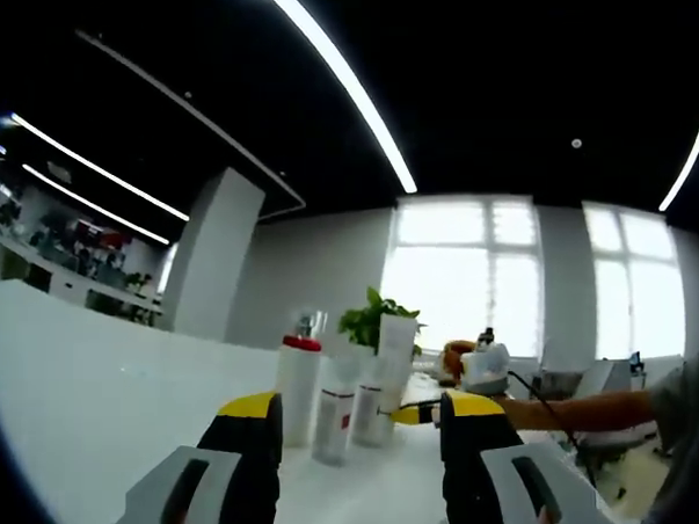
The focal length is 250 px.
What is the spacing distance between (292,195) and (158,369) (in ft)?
10.290

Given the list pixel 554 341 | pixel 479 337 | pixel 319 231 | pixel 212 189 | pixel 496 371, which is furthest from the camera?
pixel 319 231

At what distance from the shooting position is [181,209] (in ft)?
12.251

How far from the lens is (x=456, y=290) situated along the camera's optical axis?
2.287 meters

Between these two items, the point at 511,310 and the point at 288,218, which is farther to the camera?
the point at 288,218

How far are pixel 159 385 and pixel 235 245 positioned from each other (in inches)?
111.50

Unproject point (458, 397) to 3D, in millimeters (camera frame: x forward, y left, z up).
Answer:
(86, -47, -57)

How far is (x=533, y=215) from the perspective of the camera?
2.152 m

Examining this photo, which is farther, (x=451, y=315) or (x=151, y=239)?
(x=151, y=239)

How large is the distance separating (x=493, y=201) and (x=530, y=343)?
5.322ft

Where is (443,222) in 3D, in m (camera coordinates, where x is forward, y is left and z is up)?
(2.629, -1.060, 0.468)

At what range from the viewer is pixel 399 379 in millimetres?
314

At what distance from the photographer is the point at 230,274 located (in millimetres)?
2736

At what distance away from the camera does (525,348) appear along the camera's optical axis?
1748mm

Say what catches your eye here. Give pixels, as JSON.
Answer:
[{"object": "tabletop", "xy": [88, 395]}, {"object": "plant", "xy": [376, 320]}]

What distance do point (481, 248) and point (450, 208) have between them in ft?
2.037

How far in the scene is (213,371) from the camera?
1.466 feet

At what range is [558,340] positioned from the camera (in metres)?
1.595
